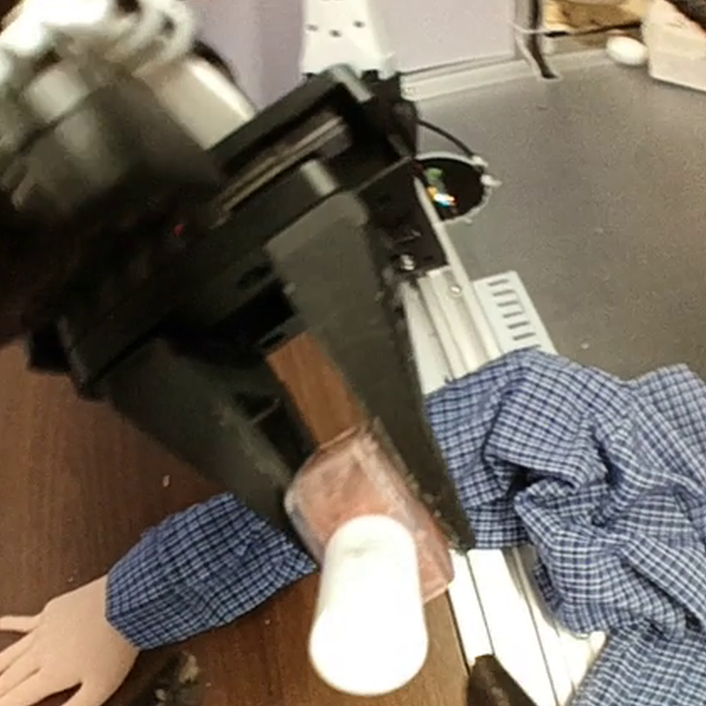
Input: How wide is the white cap at pixel 368,637 where the fingers would close on it?
Output: 1.5 cm
Input: Depth to the white cap at pixel 368,637, please.
Output: 7.1 cm
